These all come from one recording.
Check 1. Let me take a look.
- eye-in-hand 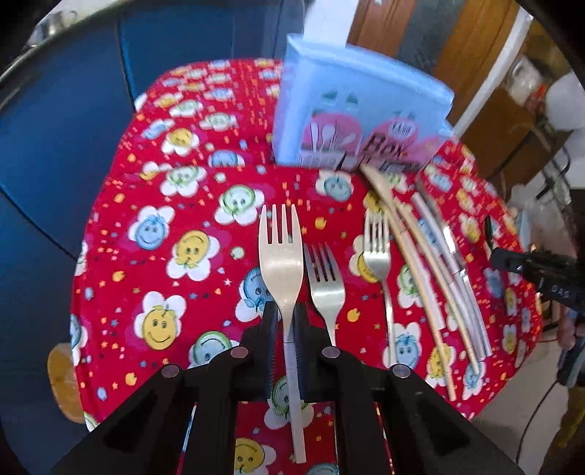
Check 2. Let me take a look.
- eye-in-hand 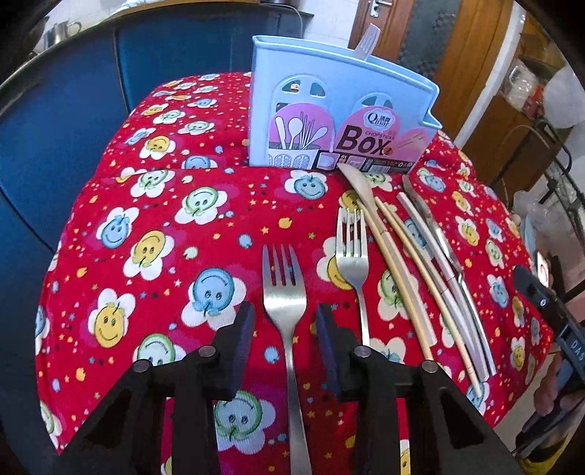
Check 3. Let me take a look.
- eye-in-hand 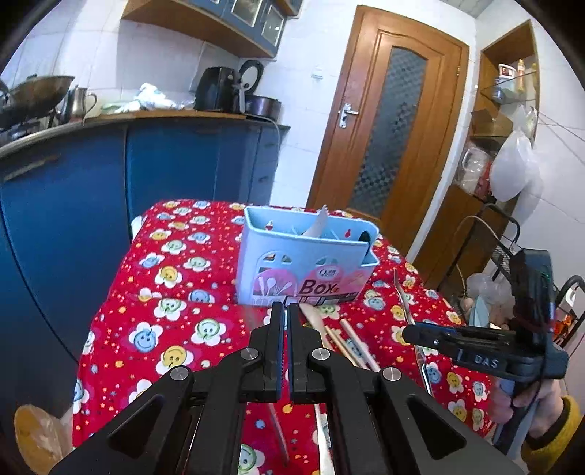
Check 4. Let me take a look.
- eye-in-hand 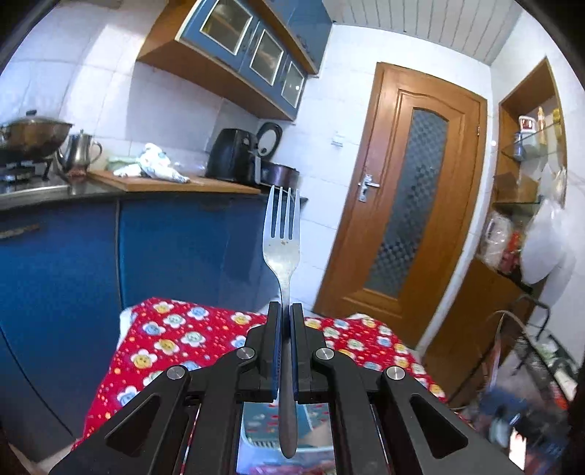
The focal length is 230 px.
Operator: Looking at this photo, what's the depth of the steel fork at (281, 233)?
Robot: 5.8 inches
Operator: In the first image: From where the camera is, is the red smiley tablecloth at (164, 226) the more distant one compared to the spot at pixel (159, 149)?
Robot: nope
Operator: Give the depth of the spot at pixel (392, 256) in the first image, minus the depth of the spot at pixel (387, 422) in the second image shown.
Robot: 5.1 inches
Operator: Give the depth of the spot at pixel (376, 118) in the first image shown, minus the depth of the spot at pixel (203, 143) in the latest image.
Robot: -38.9 inches
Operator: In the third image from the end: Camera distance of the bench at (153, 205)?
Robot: 6.0 inches
